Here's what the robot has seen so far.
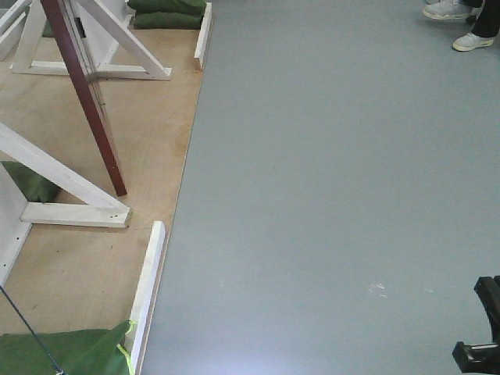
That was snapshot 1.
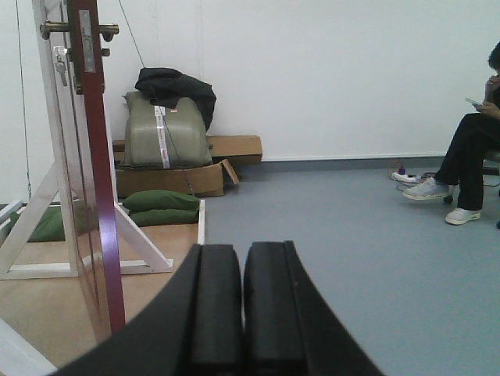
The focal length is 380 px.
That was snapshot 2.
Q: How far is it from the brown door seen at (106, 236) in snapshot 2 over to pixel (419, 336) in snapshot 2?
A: A string stretched from the brown door seen at (106, 236) in snapshot 2 to pixel (419, 336) in snapshot 2 would measure 1.18 meters.
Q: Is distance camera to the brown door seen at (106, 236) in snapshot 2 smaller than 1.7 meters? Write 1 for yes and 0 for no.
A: 1
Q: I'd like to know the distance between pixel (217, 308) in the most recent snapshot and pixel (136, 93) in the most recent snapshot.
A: As the crow flies, pixel (217, 308) in the most recent snapshot to pixel (136, 93) in the most recent snapshot is 3.01 meters.
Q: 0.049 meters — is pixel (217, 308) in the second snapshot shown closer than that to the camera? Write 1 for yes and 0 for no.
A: 0
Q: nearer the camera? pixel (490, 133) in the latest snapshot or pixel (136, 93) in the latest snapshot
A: In the comparison between pixel (490, 133) in the latest snapshot and pixel (136, 93) in the latest snapshot, the closer to the camera is pixel (490, 133) in the latest snapshot.
